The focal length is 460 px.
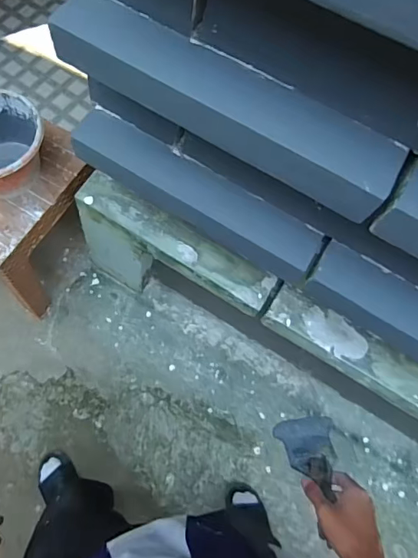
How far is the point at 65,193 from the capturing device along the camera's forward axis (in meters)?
1.27

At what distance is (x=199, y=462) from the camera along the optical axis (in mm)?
1507

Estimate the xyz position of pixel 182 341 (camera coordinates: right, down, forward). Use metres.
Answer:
(-0.102, 0.206, 1.588)

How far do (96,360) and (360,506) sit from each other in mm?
1060

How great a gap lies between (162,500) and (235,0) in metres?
1.37

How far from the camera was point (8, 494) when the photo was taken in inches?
54.57

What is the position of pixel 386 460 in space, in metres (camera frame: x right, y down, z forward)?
(0.541, 0.559, 1.587)

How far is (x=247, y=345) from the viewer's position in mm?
1601

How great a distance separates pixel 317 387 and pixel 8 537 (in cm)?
104.1

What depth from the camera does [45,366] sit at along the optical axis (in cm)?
152.1

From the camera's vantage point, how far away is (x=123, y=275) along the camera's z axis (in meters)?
1.55

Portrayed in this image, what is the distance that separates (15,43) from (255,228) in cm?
179.2

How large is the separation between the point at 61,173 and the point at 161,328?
2.056ft

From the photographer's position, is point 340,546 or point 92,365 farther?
point 92,365

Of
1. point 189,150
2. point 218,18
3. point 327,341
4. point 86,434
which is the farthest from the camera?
point 86,434

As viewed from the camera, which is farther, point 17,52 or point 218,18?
point 17,52

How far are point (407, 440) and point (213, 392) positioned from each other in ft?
2.06

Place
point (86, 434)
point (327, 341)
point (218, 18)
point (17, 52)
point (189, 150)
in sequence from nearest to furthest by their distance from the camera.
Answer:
point (218, 18), point (189, 150), point (327, 341), point (86, 434), point (17, 52)

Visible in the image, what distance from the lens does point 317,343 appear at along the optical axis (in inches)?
43.82

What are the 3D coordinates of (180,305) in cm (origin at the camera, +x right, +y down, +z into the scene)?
(-10.8, 8.2, 159.9)

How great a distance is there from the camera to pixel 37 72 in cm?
191.4

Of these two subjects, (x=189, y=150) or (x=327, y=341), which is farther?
(x=327, y=341)

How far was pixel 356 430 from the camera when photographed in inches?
62.44
